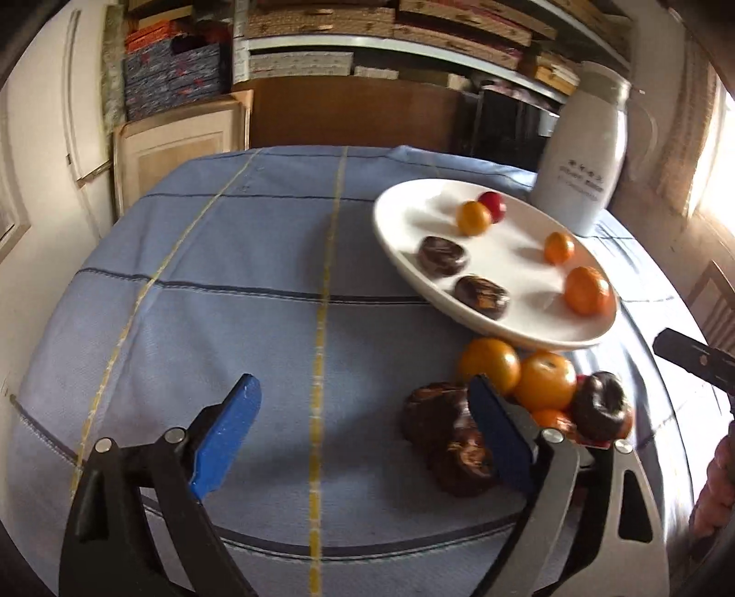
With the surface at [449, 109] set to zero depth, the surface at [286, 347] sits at -71.3 cm.
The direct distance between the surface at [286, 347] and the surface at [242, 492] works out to 9.4 cm.
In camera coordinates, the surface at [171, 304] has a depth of 18.5 cm.
